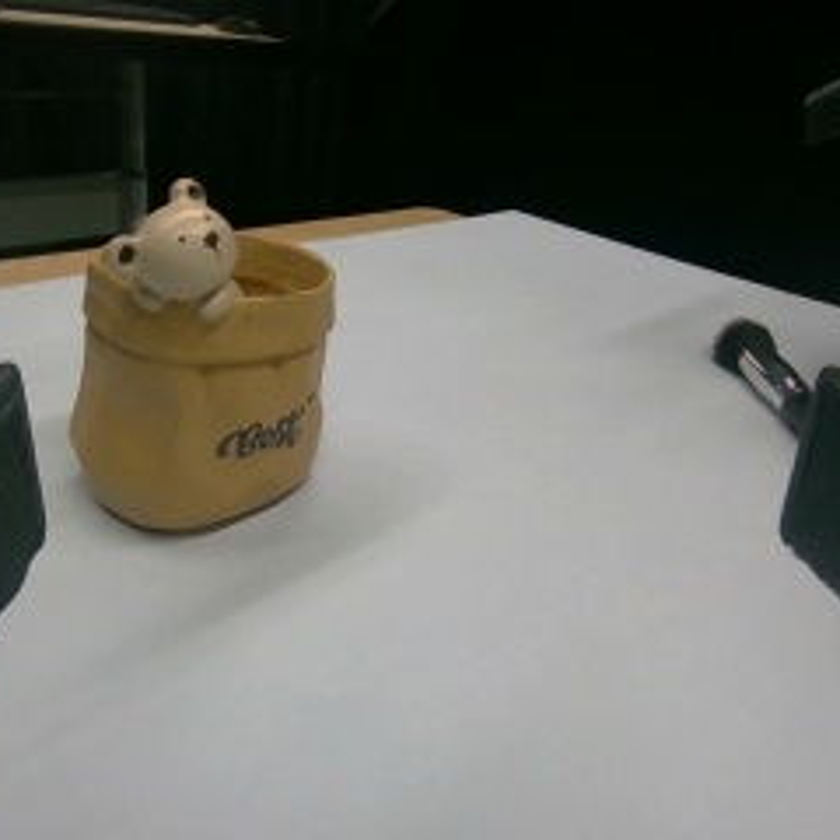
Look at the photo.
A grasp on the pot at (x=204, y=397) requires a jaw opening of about 7.3 cm.
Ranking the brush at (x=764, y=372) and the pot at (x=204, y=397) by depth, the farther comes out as the brush.
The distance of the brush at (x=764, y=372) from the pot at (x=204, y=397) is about 30.4 cm.
